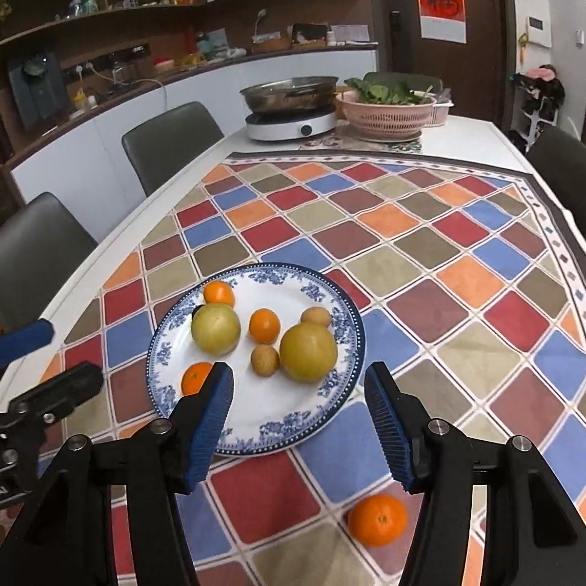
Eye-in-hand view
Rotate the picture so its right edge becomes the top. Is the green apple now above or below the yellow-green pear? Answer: Below
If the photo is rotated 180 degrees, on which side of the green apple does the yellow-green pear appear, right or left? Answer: Left
